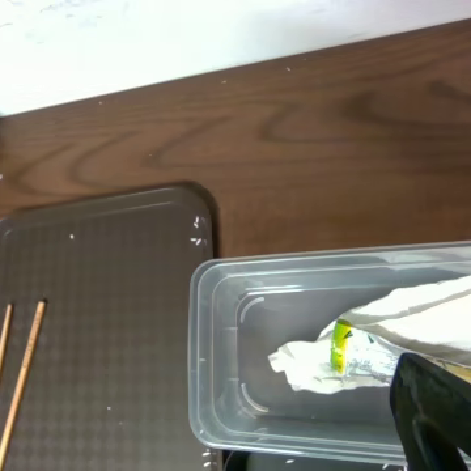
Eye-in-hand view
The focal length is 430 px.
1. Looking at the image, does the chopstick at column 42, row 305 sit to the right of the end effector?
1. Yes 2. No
2. No
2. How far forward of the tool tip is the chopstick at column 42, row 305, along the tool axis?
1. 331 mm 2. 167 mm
1. 331 mm
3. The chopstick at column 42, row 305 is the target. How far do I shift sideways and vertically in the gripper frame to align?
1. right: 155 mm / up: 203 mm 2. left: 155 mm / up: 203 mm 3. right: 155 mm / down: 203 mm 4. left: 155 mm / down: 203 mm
4. left: 155 mm / down: 203 mm
